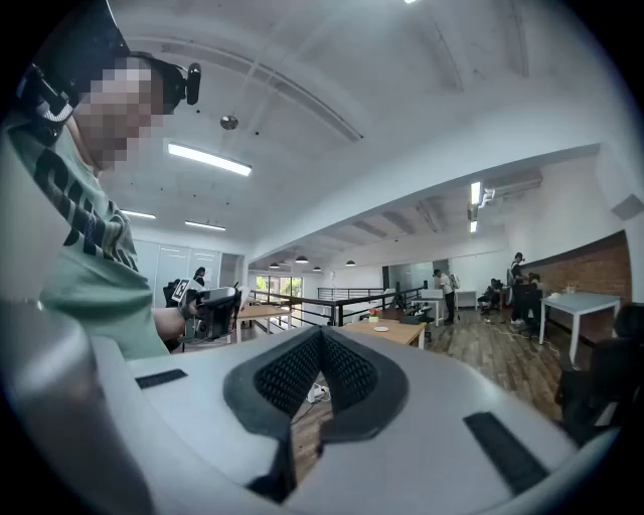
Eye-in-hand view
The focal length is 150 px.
Input: What's the depth of the small white plate at [381, 329] in this frame? Reply in plain English.
Output: 1.48 metres from the camera.
Input: Next: pixel [276, 194] or pixel [261, 226], which is closer to the camera? Reply in plain English.
Output: It's pixel [276, 194].
Input: Does pixel [211, 200] or pixel [349, 165] sit farther from the camera? Reply in plain English.
Output: It's pixel [211, 200].
